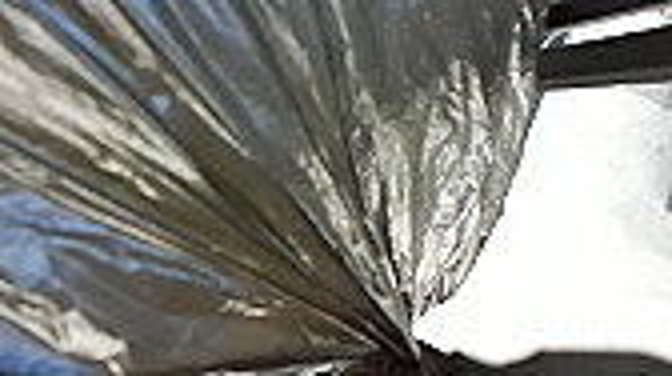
is the spot at <378, 154> closer than 70 millimeters to the camera
Yes or no? -> No.
The spot at <14, 118> is how far from the spot at <390, 314> (mm)? -> 128
Is it the case that the spot at <334, 334> lies farther from the camera than the spot at <10, 114>? Yes or no? -> Yes.
